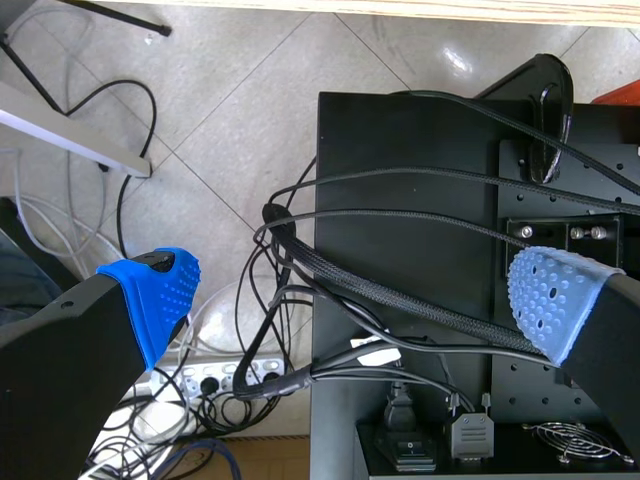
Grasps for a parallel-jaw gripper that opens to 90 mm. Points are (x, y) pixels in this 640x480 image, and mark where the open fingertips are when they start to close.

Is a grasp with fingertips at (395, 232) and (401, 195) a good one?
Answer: Yes

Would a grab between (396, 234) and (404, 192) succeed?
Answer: Yes

